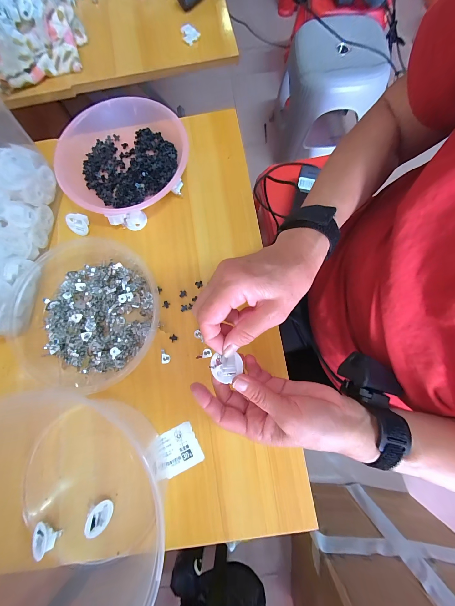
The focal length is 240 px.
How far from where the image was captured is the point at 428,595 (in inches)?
15.54

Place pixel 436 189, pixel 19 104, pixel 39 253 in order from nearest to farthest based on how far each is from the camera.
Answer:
pixel 436 189, pixel 39 253, pixel 19 104

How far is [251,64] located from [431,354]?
135.1 centimetres

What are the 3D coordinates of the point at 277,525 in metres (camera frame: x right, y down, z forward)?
(0.056, 0.253, 0.270)

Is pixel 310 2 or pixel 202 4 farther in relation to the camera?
pixel 310 2

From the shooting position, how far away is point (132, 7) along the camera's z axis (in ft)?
1.513

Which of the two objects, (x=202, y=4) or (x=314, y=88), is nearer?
(x=202, y=4)

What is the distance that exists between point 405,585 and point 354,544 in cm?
9.5

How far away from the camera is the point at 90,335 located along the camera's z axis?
1.036 ft

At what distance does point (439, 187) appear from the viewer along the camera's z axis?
184 mm

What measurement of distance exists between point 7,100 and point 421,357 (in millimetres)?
716

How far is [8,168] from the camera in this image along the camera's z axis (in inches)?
11.70

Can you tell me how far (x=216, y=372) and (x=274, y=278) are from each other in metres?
0.108

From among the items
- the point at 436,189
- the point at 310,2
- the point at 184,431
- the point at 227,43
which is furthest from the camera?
the point at 310,2

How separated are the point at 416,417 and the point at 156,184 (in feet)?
1.439

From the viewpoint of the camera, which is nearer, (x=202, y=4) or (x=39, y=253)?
(x=39, y=253)

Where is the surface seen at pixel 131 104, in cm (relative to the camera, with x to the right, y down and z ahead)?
(-14.8, -30.5, 36.4)

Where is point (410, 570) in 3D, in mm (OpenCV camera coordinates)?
(337, 493, 438)

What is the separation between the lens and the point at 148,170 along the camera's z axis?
36.1 centimetres

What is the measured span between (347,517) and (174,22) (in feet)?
3.738

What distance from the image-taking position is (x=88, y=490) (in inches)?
11.31

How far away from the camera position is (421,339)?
23.4cm

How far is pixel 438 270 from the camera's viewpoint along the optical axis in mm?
205
